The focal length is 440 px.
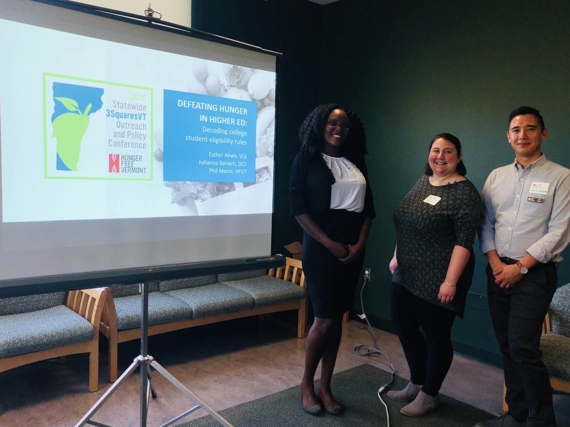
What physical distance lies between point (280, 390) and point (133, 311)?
39.8 inches

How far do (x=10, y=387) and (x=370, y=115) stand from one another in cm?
328

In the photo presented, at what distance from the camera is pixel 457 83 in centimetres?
324

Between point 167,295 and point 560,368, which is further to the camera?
point 167,295

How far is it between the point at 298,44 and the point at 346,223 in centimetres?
251

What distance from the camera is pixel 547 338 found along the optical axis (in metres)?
2.26

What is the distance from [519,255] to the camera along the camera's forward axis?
1.98 m

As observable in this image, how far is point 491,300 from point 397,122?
1.96m

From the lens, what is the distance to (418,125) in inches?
138

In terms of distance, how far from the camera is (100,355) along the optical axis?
2.94 metres

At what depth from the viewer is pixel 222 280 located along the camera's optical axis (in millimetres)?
3631

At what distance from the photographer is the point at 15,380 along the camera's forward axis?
2.57 m

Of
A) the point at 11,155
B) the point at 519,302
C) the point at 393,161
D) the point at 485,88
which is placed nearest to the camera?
the point at 11,155

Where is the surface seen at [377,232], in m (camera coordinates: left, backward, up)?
(-0.81, -3.82, -0.17)

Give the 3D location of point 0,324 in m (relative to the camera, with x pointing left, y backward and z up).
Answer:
(1.57, -2.40, -0.61)

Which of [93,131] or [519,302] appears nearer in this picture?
[93,131]

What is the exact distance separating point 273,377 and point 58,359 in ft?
4.66

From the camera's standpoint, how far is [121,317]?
2621 mm

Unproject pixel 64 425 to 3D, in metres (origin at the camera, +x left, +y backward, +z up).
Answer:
(1.08, -2.13, -1.04)

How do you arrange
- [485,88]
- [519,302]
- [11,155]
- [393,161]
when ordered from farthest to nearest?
[393,161] > [485,88] > [519,302] > [11,155]

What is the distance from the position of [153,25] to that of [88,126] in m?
0.50

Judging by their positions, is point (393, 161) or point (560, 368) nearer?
point (560, 368)

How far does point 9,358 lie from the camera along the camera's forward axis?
223 centimetres
